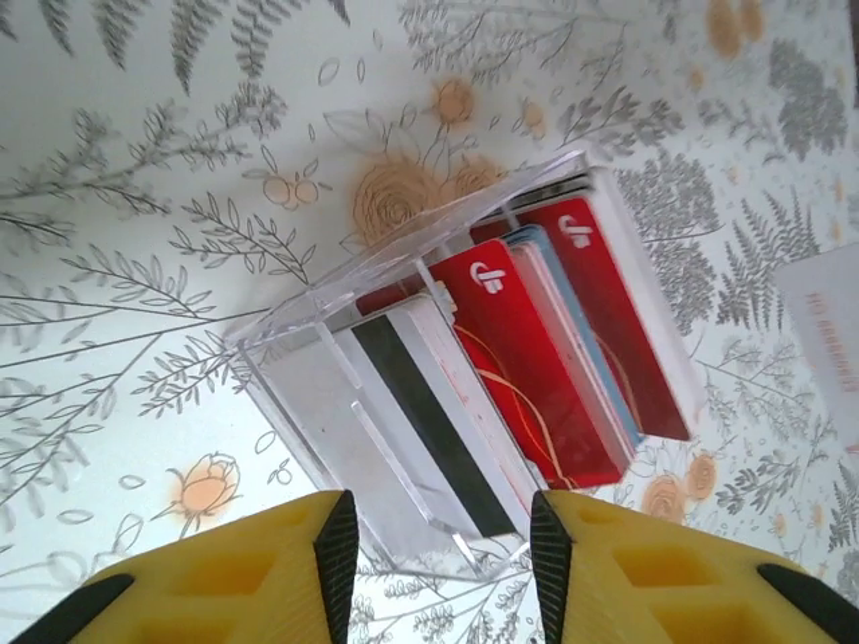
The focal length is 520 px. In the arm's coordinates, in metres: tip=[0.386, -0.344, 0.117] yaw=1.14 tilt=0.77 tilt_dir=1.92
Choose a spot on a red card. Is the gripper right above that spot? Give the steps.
Red card: at (568, 220)
Going straight down, the gripper lands at: (278, 442)
Offset right in the image ≈ 0.059 m
Offset up in the image ≈ 0.066 m
Image right, in the arm's axes = (cos(yaw), sin(yaw)) = (cos(1.14), sin(1.14)) = (0.418, 0.909)
Image up, in the arm's axes = (-sin(yaw), cos(yaw)) = (-0.909, 0.418)
Move = offset right × image right + offset up × image up = 0.059 × (0.418, 0.909) + 0.066 × (-0.909, 0.418) = (-0.035, 0.081) m
Target = tip + move = (0.386, -0.344) + (-0.035, 0.081) = (0.351, -0.263) m
Distance to move = √((-0.035)² + 0.081²) = 0.088 m
Lined up (within 0.02 m)? 0.088 ≥ 0.02, so no
